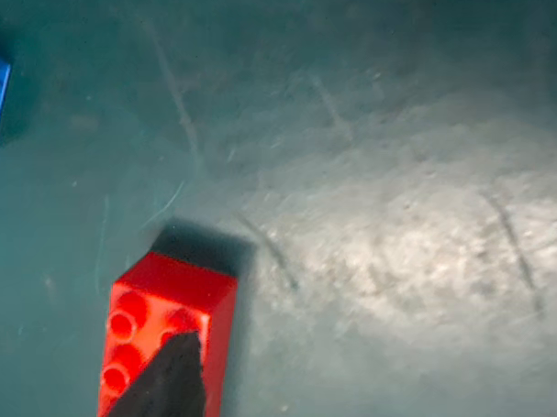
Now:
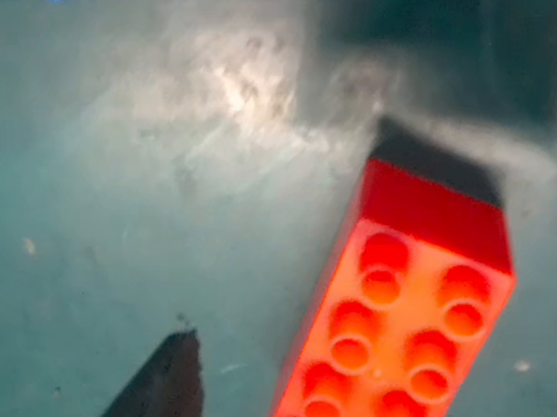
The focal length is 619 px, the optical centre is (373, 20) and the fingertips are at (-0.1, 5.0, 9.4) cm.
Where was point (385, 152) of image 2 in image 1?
[155, 246]
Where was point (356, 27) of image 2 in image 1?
[127, 166]
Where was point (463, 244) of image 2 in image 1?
[182, 296]
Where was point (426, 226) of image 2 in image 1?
[157, 286]
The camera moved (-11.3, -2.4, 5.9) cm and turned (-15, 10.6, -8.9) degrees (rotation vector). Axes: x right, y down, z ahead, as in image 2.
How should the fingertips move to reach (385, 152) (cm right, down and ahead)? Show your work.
Match in image 1: (155, 246)
Lens distortion: small
With the camera's turn undone = (155, 246) rotated by (15, -10.6, 8.9) degrees = (10, 41)
Parallax in x = 10 - 385 = -375 px
Pixels from centre = 10 - 373 = -363 px
Depth = (focal length * move right - pixels from centre * move ahead) / parallax = (619 * (-11.3) - (-363) * 5.9) / (-375) = (-6994.7 - (-2141.7)) / (-375) = -4853 / (-375) = 12.9 cm
Right of the camera ~ 0.2 cm
Down from the camera ~ 2.6 cm
From the fingertips = (right, down, depth) - fingertips = (0.2, 2.6, 12.9) - (-0.1, 5.0, 9.4) = (0.3, -2.4, 3.5) cm
Between the fingers? no
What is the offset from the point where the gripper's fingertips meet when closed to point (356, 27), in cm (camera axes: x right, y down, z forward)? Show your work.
Match in image 1: (127, 166)
Lens distortion: small
With the camera's turn undone = (127, 166) rotated by (15, -10.6, 8.9) degrees = (-20, -44)
Parallax in x = -20 - 356 = -376 px
Pixels from centre = -20 - 373 = -393 px
Depth = (focal length * move right - pixels from centre * move ahead) / parallax = (619 * (-11.3) - (-393) * 5.9) / (-376) = (-6994.7 - (-2318.7)) / (-376) = -4676 / (-376) = 12.4 cm
Right of the camera = (x - centre x) * depth / focal length = (356 - 373) * 12.4 / 619 = -0.3 cm
Down from the camera = (y - centre y) * depth / focal length = (27 - 20) * 12.4 / 619 = 0.1 cm
From the fingertips = (right, down, depth) - fingertips = (-0.3, 0.1, 12.4) - (-0.1, 5.0, 9.4) = (-0.2, -4.9, 3.0) cm
Between the fingers? no
